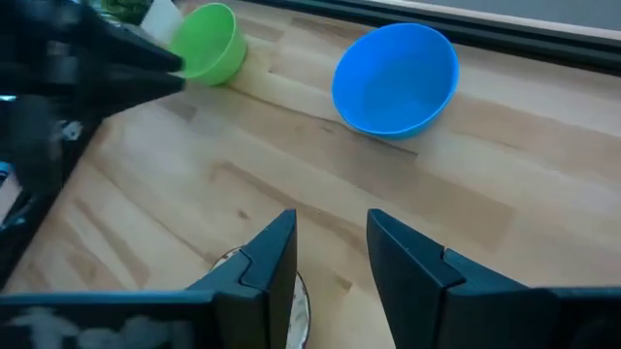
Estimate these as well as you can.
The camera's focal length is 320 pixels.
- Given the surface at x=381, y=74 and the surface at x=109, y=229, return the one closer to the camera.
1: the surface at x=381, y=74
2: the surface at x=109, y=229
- 1
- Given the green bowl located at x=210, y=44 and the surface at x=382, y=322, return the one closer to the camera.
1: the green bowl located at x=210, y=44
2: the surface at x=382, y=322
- 2
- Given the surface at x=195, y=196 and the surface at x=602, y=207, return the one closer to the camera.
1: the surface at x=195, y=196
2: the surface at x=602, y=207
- 2
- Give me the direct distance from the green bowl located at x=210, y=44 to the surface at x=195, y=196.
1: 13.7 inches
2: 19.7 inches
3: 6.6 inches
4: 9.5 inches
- 4
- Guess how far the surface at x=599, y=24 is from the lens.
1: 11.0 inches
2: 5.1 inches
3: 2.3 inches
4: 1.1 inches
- 1
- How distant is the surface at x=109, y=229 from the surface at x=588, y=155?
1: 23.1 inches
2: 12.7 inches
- 1
